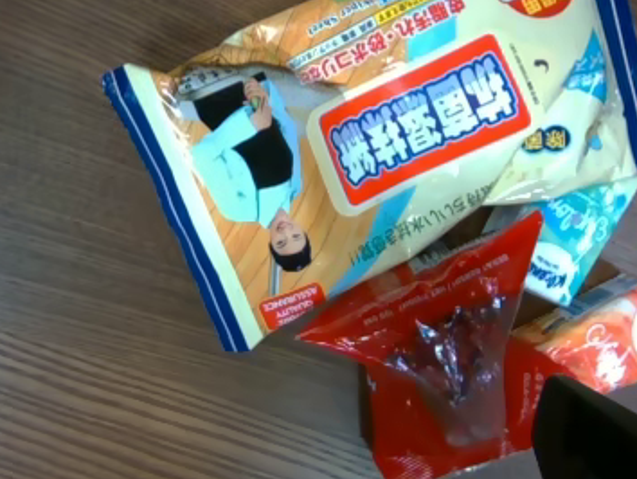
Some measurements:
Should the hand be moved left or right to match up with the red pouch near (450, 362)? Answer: It's right for the red pouch near (450, 362).
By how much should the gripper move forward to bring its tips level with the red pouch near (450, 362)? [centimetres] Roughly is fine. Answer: About 12 cm along the axis.
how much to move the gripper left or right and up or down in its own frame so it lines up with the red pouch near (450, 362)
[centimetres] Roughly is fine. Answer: Shift 9 cm right and 9 cm down.
